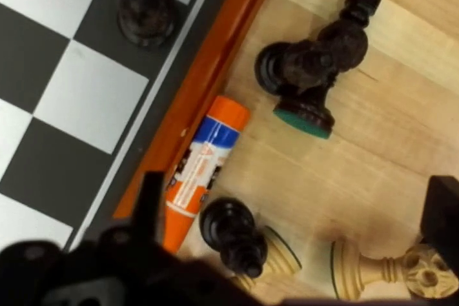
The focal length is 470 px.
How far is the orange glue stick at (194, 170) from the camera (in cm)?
22.9
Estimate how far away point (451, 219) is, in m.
0.144
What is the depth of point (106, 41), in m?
0.220
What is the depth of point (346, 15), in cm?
23.9
